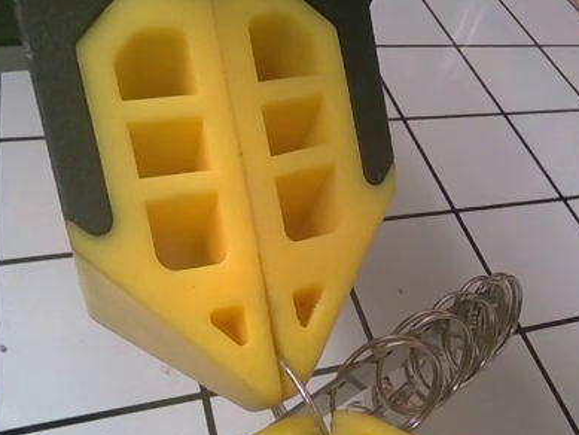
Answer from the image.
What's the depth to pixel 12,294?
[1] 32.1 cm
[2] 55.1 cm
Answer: [1]
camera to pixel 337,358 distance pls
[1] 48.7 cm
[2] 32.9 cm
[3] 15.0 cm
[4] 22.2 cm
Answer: [2]
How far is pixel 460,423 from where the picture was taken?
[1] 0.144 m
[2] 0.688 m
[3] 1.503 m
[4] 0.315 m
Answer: [4]
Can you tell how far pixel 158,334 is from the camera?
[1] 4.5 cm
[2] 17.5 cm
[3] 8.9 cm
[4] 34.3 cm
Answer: [3]
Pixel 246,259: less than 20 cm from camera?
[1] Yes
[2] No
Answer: [1]
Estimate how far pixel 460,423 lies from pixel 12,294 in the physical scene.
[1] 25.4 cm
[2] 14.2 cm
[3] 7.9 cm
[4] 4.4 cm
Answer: [1]
